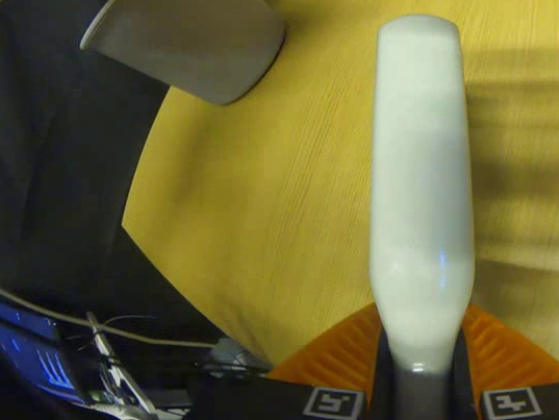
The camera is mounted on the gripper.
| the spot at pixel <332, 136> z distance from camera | 8.3 in |
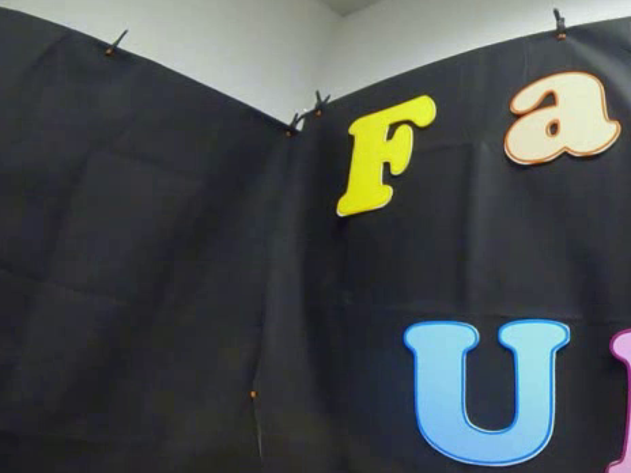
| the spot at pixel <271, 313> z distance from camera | 41.7 in |
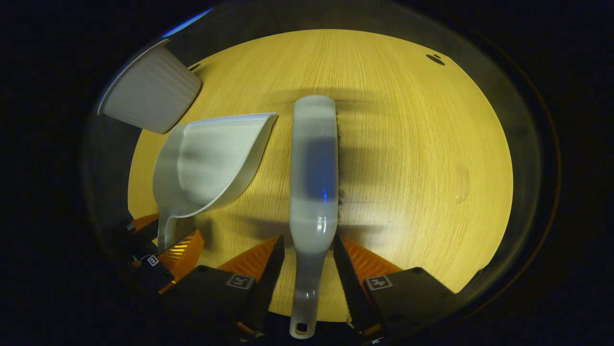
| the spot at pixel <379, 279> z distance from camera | 2.4 in |
